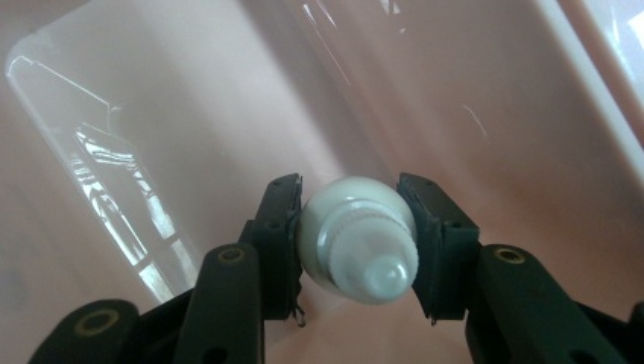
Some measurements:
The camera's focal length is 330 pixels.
the small white bottle located at x=357, y=240 camera depth (m): 0.073
the spot at x=131, y=181 camera depth (m): 0.170
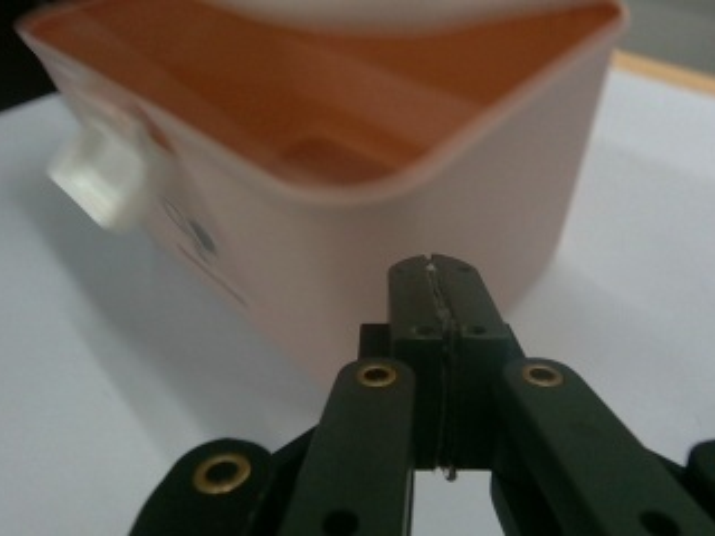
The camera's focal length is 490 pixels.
the spot at x=644, y=32 camera depth (m): 1.459
the pink box located at x=385, y=211 camera depth (m): 0.116
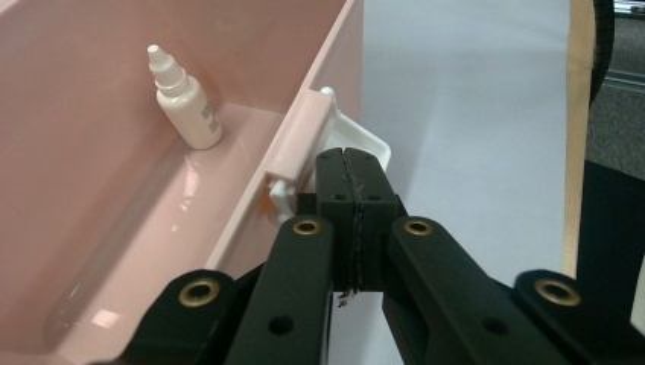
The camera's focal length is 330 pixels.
the spot at x=358, y=201 camera depth (m): 0.083
the spot at x=633, y=204 camera depth (m): 0.317
